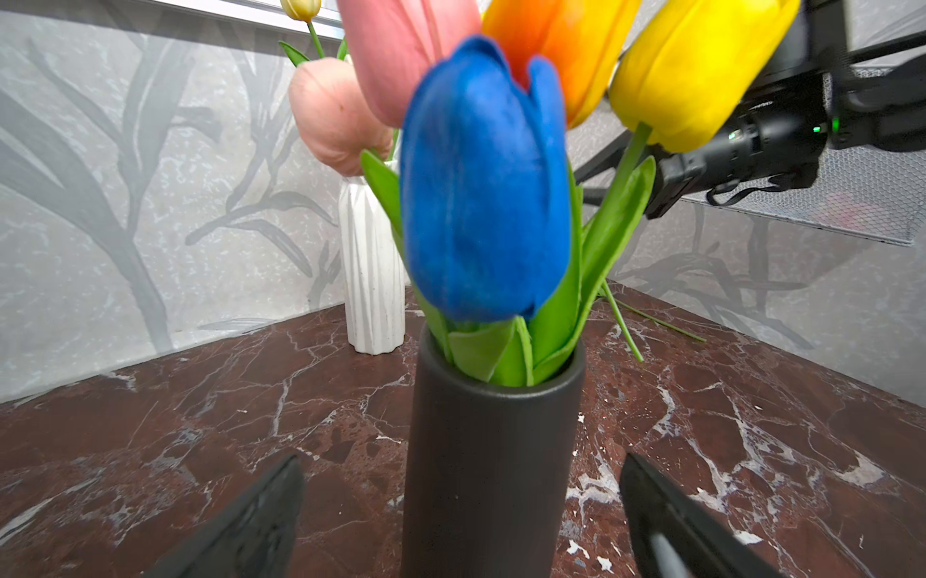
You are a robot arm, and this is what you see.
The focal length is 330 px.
**If the yellow tulip at (692, 63)'s image x-coordinate (increasing rightward) were mistakenly reported using the vase at (374, 269)'s, would the value be too large or too small?**
too small

**Putting the vase at (374, 269) into the spot the yellow tulip at (692, 63) currently occupies means moving it which way in the image, left or right?**
right

**If the photo is cropped starting at the upper edge, would the vase at (374, 269) be removed before the yellow tulip at (692, 63)?**
no

